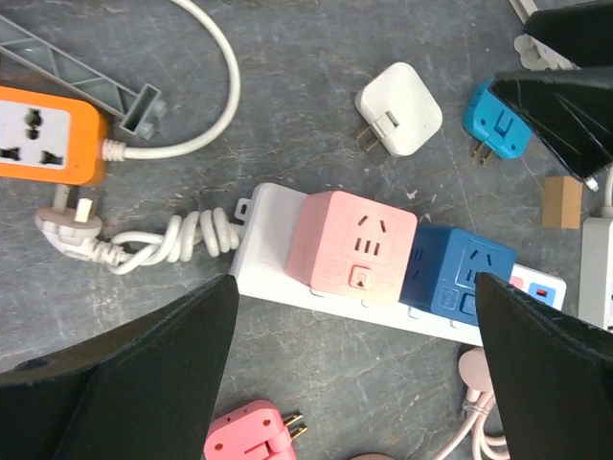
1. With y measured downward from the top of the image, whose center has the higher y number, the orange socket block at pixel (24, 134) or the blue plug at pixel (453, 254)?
The blue plug.
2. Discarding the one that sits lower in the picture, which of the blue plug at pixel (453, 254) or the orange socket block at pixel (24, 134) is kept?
The orange socket block.
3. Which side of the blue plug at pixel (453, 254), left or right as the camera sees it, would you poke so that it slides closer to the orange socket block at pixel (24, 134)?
Right.
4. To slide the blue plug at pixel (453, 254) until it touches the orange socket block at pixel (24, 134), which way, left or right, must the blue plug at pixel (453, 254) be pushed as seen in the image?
Left.
